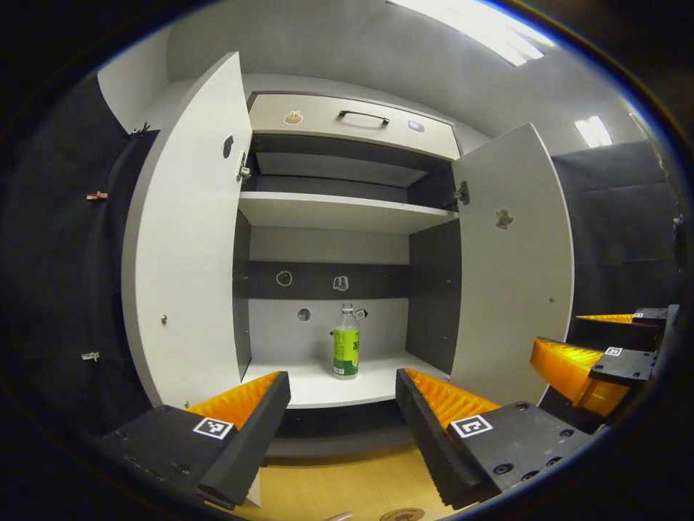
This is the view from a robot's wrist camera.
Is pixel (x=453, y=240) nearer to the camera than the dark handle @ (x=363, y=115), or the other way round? The dark handle @ (x=363, y=115), I think.
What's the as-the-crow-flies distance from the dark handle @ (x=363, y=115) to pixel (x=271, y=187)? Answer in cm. approx 38.0 centimetres
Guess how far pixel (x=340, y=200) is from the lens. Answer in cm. It's 45.9 centimetres away.
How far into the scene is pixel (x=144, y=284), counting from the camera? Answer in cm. That's 11.6 centimetres.
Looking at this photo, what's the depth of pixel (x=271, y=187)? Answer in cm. I'd say 67.5 centimetres.
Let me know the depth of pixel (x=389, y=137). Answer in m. Its depth is about 0.461 metres.
